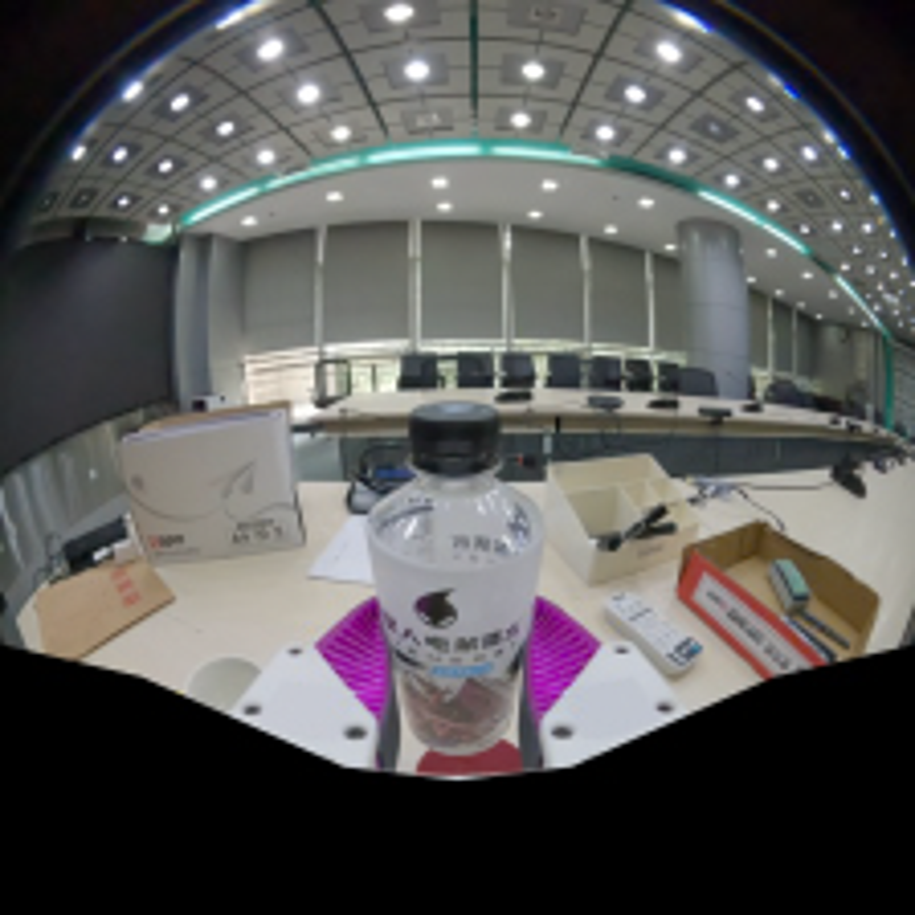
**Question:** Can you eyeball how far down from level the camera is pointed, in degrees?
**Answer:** 17 deg

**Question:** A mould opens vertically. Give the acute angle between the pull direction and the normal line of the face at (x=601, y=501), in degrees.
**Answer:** 89 deg

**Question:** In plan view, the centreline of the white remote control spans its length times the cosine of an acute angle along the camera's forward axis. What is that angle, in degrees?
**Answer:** 24 deg

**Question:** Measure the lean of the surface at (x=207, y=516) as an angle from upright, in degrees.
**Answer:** 1 deg

